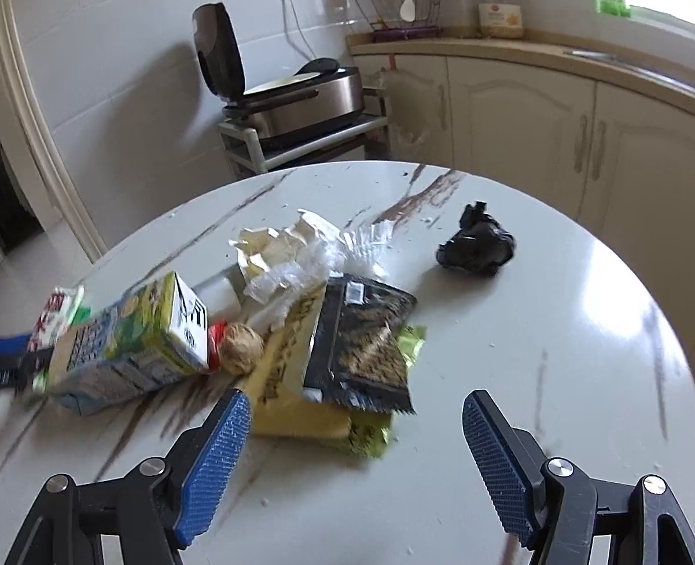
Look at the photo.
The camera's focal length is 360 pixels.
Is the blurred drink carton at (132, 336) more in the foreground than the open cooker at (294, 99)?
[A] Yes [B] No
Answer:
[A]
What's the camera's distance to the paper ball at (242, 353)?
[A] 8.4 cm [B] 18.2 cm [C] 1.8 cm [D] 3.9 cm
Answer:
[B]
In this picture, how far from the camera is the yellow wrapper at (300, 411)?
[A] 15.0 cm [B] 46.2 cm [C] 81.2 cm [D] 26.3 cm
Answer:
[A]
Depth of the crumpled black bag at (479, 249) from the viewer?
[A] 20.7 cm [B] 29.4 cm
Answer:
[A]
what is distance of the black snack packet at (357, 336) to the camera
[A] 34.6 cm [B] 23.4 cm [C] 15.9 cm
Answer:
[C]
